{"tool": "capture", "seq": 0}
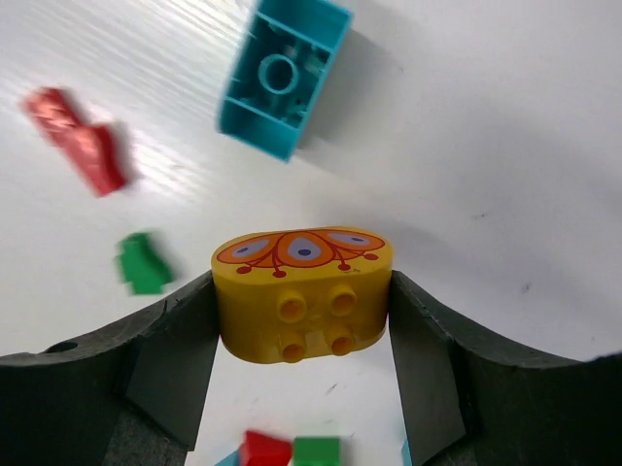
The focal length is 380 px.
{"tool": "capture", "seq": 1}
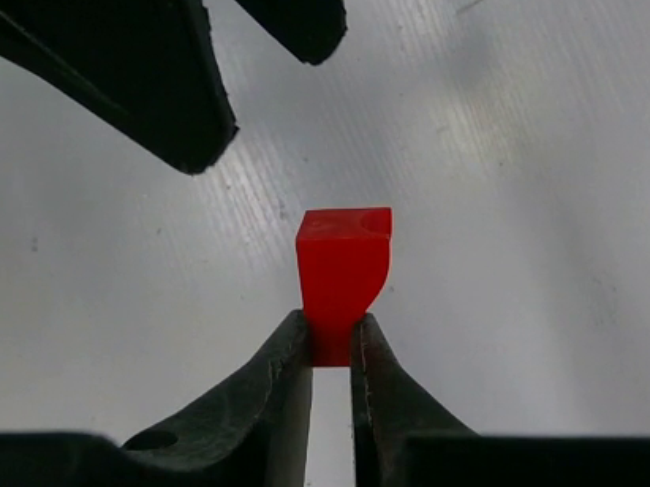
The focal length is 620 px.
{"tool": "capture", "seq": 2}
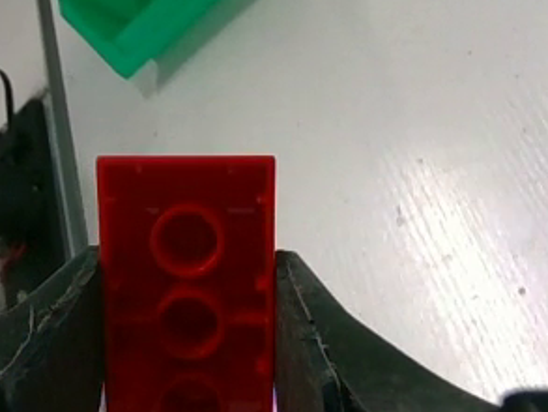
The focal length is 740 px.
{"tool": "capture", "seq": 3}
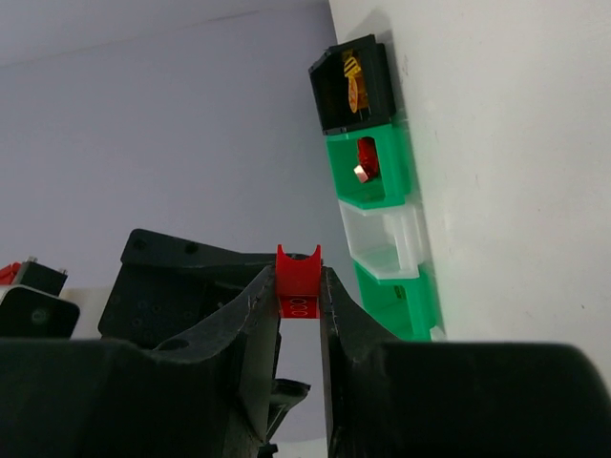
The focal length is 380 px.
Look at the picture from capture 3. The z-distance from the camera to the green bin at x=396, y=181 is 55.1 centimeters.
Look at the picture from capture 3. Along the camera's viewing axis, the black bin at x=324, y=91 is 66.5 centimeters out.
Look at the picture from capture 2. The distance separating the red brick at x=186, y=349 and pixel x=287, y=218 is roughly 31.6 centimeters.
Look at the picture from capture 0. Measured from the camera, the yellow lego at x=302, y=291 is 11.7 centimeters away.
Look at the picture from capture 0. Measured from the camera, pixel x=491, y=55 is 17.5 centimeters away.
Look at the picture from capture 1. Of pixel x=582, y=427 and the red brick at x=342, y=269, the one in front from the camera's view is the red brick at x=342, y=269.
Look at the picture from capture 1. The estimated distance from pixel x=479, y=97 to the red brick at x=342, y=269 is 23.5 centimeters.
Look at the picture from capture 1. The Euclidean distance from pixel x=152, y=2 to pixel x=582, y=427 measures 31.9 centimeters.
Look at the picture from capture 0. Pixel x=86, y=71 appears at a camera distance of 18.4 centimeters.
